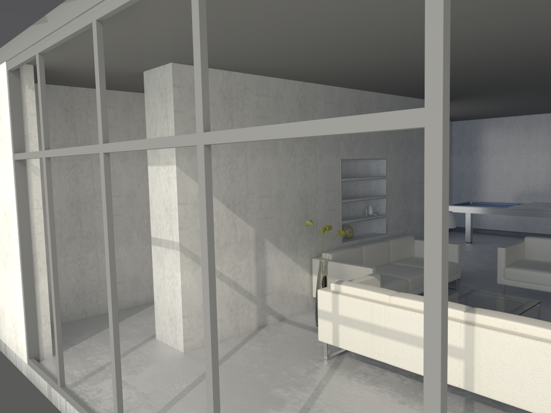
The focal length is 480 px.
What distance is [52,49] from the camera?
3.45 metres

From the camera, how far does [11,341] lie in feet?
14.3

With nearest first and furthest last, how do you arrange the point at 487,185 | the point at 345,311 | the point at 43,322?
the point at 345,311
the point at 43,322
the point at 487,185

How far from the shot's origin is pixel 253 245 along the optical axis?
470cm

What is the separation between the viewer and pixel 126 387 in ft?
11.7

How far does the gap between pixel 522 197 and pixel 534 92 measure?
4063 millimetres

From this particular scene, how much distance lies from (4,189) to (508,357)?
408cm

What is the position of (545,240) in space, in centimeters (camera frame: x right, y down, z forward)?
(327, 41, 578)

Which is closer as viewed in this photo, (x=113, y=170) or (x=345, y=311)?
(x=345, y=311)

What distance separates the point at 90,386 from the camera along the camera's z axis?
3.59 metres

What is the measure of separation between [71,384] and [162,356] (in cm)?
76

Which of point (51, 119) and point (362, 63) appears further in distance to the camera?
point (51, 119)

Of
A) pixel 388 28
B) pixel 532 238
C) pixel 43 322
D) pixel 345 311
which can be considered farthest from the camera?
pixel 532 238

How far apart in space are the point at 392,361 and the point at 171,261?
2028mm

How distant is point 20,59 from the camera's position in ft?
11.7

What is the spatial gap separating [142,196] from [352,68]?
2.84 meters

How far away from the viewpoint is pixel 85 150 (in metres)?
2.79

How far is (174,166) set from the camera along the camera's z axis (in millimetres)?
4079

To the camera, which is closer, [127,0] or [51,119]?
[127,0]

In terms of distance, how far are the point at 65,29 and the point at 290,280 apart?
10.6ft

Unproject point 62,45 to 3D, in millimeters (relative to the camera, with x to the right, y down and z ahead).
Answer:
(-1500, -1132, 3363)

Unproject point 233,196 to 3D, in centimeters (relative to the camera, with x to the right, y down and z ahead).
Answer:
(-40, -10, 450)

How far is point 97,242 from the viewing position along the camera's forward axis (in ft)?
17.4
